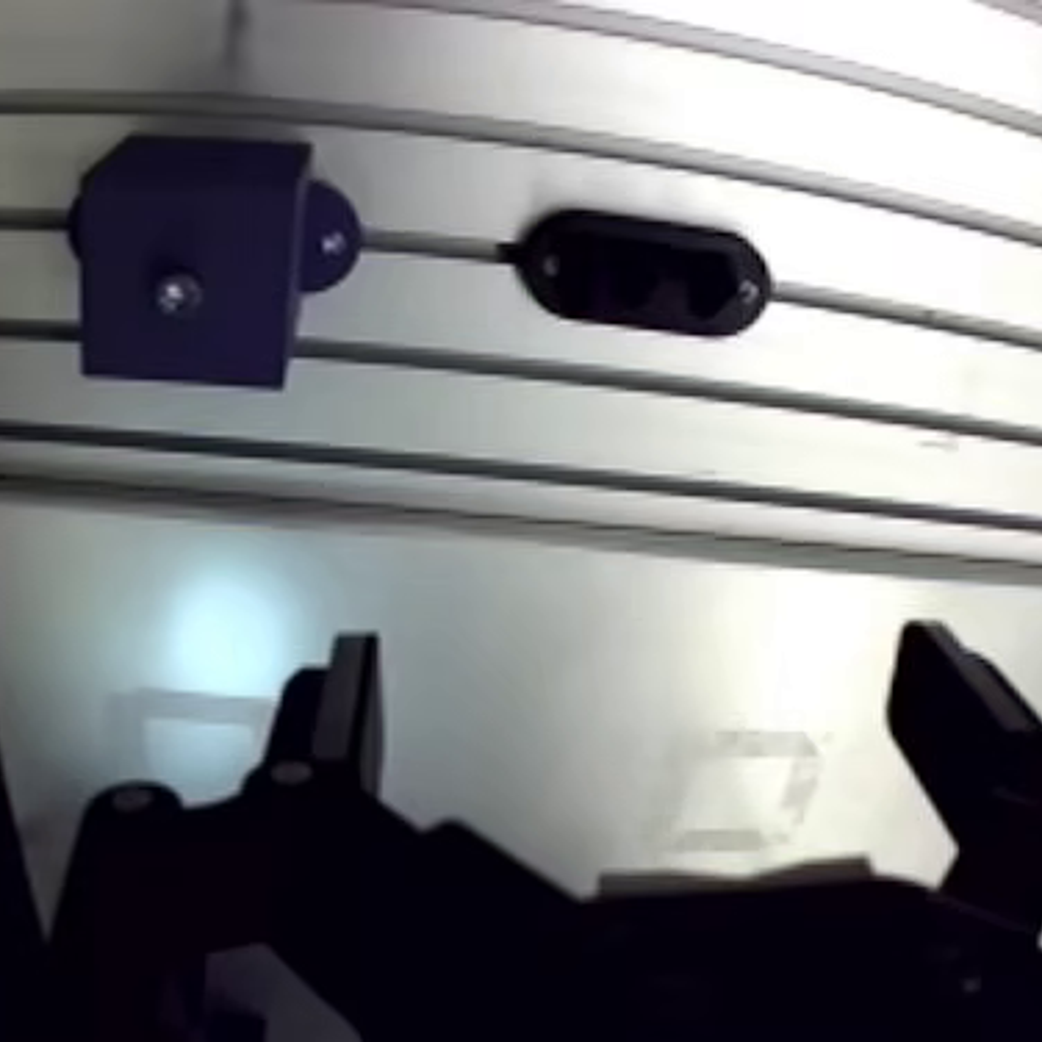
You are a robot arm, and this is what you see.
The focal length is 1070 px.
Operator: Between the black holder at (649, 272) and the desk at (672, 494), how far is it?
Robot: 11.6 cm
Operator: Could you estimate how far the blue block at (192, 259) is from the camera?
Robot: 34.6 cm
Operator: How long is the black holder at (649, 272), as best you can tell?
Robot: 11.0 cm
